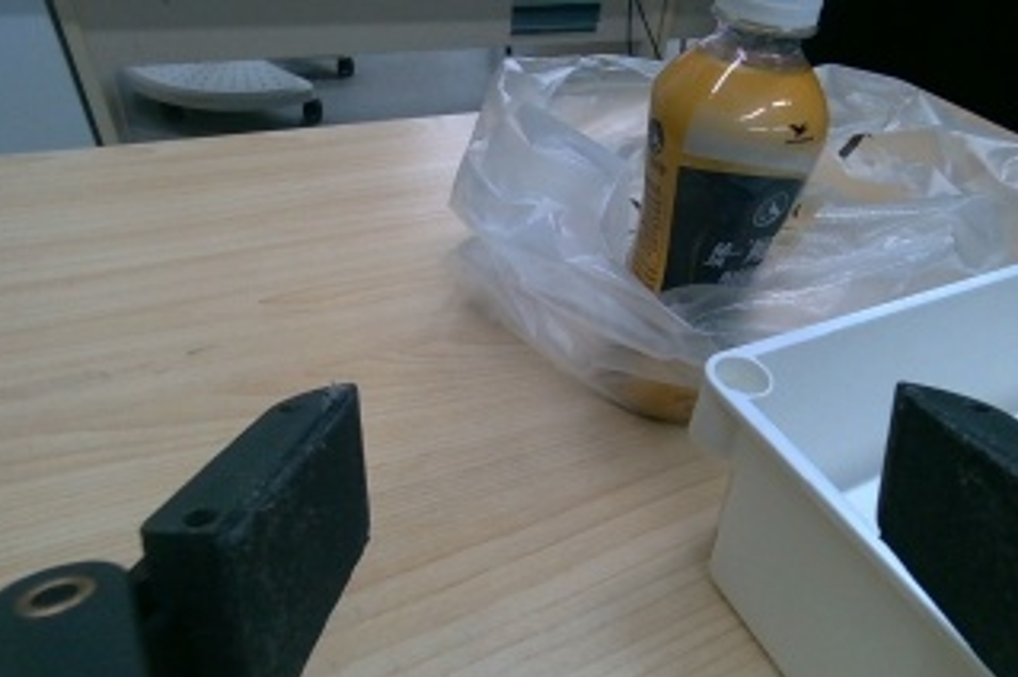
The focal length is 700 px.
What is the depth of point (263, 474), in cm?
7.3
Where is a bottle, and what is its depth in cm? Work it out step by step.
Pixel: (738, 126)
Edges: (649, 135), (814, 156)
Span in the image = √((814 − 649)² + (156 − 135)²) = 166 px
Actual span ≈ 5.2 cm
Depth = focal length × actual span / span in the image = 700 × 5.2 / 166 = 21.9 cm
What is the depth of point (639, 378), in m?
0.269
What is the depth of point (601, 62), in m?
0.354
